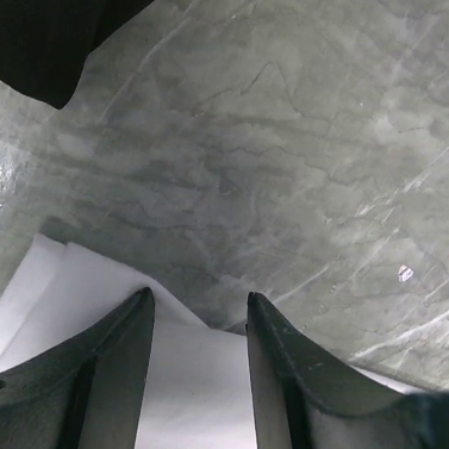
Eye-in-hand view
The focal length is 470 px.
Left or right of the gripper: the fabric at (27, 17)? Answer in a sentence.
Relative to the end effector, the fabric at (27, 17) falls on the left.

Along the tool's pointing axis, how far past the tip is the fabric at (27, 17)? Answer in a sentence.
Only counting the approach direction, the fabric at (27, 17) is forward of the fingertip plane by 0.3 inches.

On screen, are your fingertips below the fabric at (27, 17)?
Yes.

